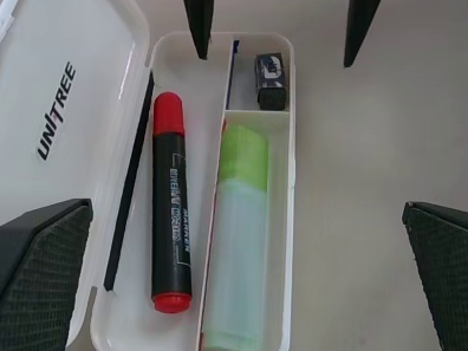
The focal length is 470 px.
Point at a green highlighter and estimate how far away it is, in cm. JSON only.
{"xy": [234, 309], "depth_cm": 21.0}
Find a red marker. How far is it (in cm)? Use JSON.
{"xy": [170, 242], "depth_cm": 21.8}
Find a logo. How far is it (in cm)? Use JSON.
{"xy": [52, 119], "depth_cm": 20.5}
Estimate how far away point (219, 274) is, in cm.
21.9
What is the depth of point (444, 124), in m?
0.255
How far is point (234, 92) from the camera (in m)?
0.279
